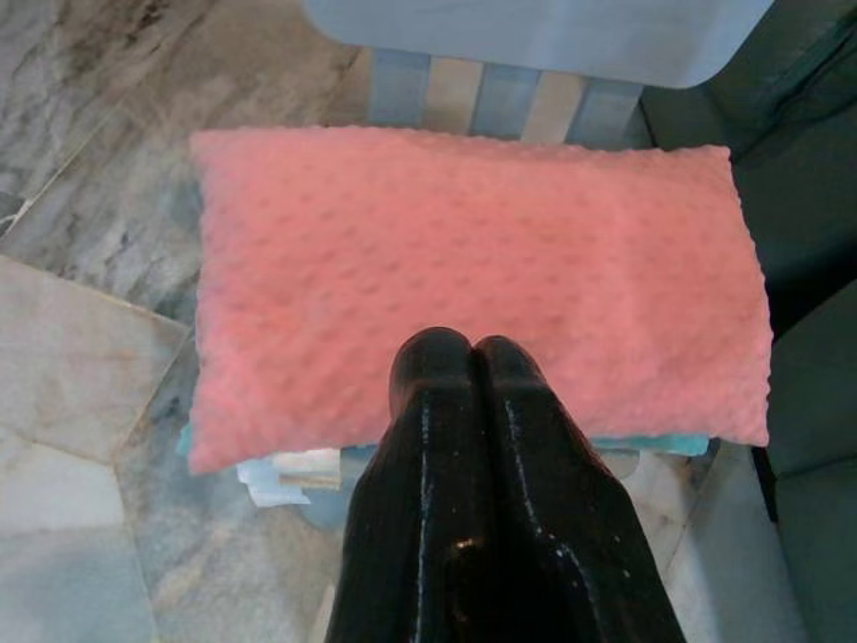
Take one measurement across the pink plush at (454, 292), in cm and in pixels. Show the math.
Physical size ~ 40.4 cm
Opposite edges: (198, 301), (761, 282)
Apparent size = sqrt((761 - 198)**2 + (301 - 282)**2) = 563 px
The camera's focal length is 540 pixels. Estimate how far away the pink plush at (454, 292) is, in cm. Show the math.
Depth = focal length * physical size / apparent size = 540 * 40.4 / 563 = 38.7 cm
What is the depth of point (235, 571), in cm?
65.5
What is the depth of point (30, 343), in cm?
72.4
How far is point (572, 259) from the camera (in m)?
0.365
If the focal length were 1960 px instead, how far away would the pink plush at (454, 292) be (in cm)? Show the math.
Depth = focal length * physical size / apparent size = 1960 * 40.4 / 563 = 140.6 cm
